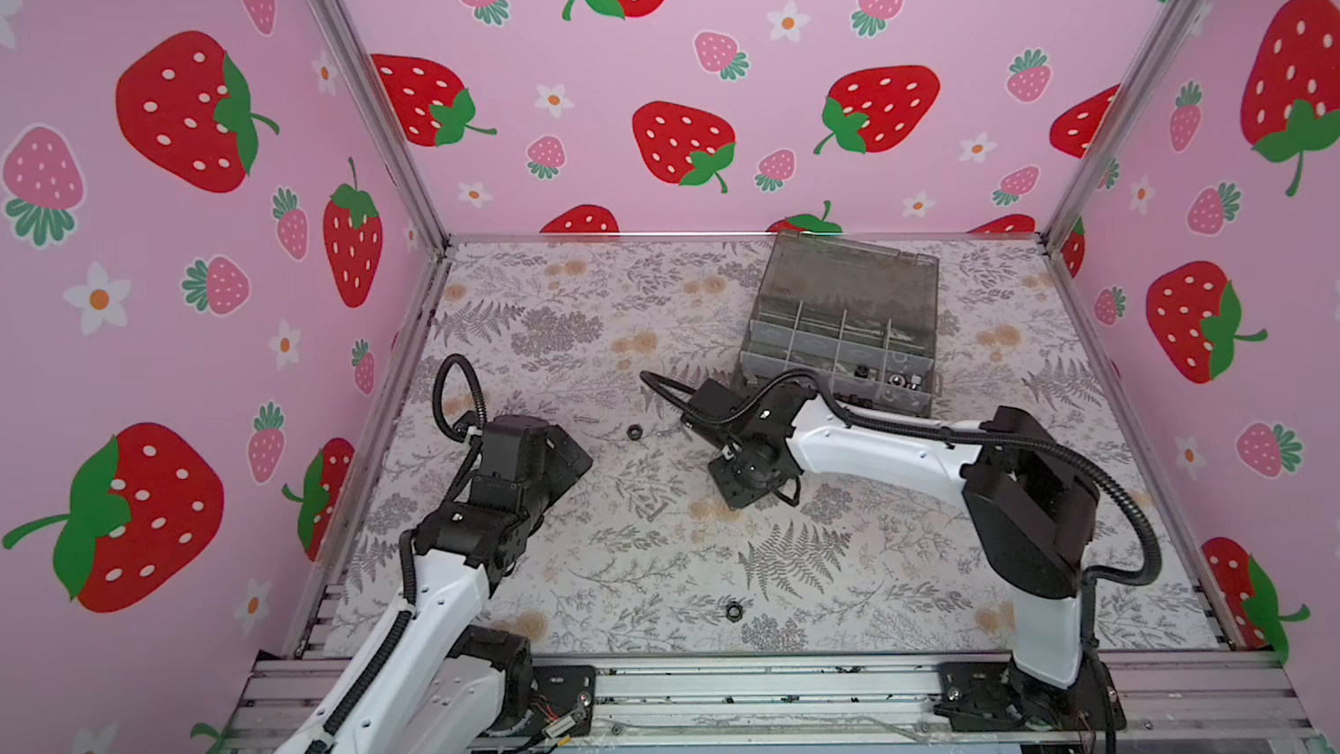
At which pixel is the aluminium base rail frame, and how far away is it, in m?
(642, 702), 0.766 m
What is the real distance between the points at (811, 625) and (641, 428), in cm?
35.8
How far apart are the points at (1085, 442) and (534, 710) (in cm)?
83.3
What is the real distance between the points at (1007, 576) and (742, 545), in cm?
42.2
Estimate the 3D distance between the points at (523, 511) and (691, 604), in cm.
29.9
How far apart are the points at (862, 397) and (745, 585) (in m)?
0.33
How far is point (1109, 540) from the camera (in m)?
0.87
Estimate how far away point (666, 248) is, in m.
1.23
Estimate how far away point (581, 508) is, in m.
0.91
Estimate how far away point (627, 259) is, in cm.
120.7
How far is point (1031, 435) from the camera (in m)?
0.51
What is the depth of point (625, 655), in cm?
79.6
